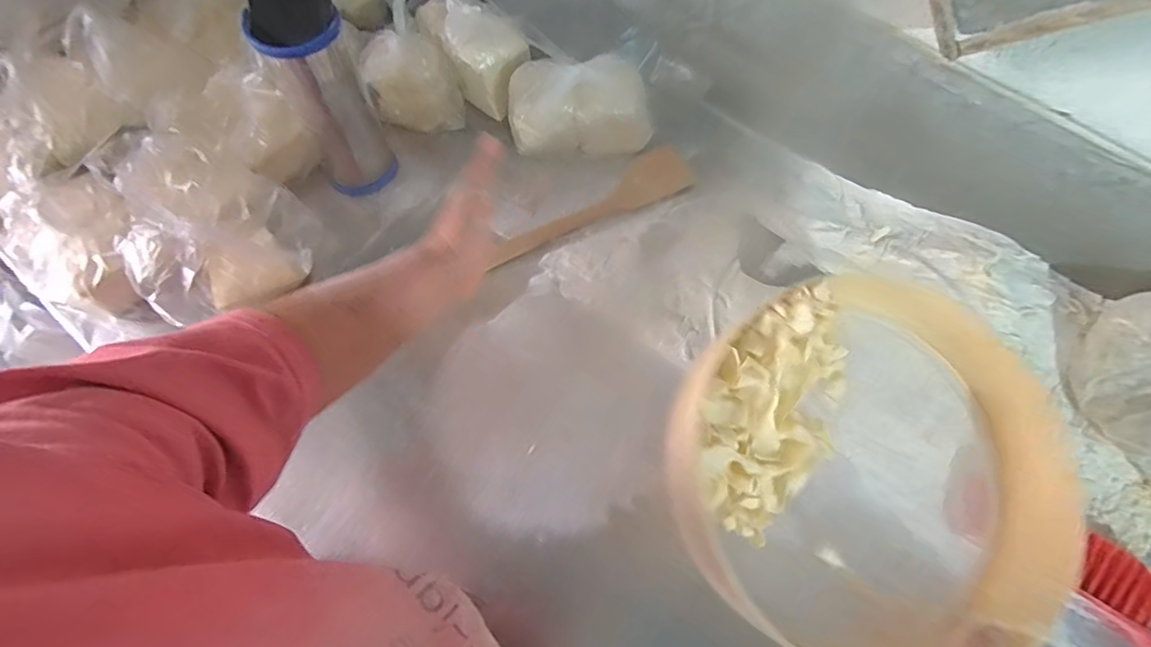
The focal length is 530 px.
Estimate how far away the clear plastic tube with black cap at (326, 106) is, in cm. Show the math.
Endpoints: (263, 0), (378, 191)
Real span ≈ 26.4 cm
Span in pixels = √((378 - 263)² + (191 - 0)²) = 223 px
Distance = focal length · real span / span in pixels = 530 · 26.4 / 223 = 62.7 cm
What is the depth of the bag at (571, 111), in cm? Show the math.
Endpoints: (507, 106), (648, 106)
Real span ≈ 18.8 cm
Span in pixels = 648 - 507 = 141 px
Distance = focal length · real span / span in pixels = 530 · 18.8 / 141 = 70.7 cm
